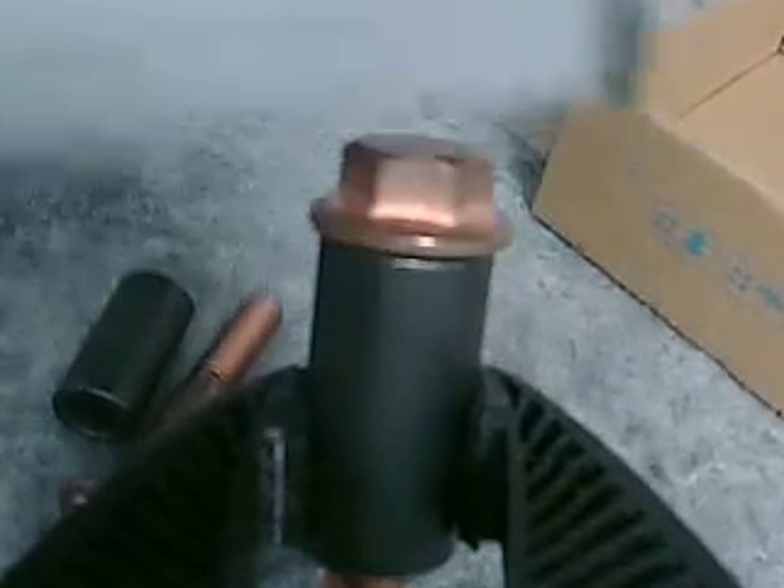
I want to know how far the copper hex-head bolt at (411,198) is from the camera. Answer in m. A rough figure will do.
around 0.11 m
